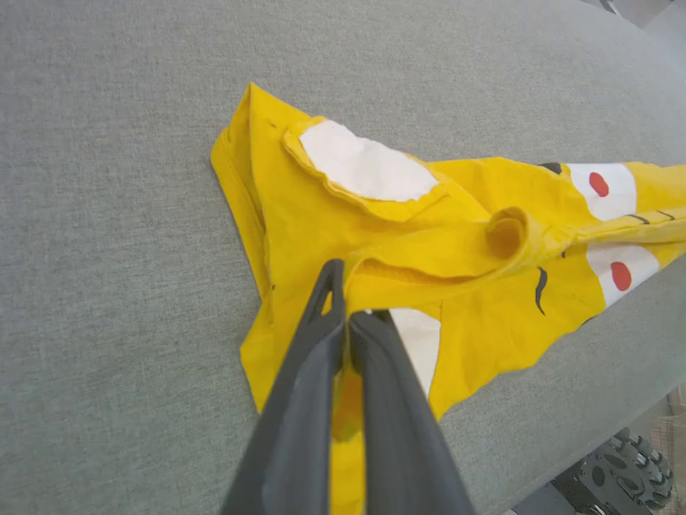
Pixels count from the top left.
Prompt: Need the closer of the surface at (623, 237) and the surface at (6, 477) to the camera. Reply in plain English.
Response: The surface at (6, 477).

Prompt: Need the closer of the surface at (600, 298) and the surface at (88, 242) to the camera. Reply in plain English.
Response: The surface at (88, 242).

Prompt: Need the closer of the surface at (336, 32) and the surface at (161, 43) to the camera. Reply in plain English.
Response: The surface at (161, 43).

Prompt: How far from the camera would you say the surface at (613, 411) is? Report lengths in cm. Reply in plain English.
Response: 25.8 cm.

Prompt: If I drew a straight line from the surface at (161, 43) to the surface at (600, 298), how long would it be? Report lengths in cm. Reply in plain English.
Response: Roughly 32.3 cm in a straight line.

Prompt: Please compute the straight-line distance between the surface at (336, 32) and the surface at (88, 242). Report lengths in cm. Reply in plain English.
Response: Close to 20.8 cm.

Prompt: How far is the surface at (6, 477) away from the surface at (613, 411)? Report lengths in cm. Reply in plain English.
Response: I'd say 35.4 cm.

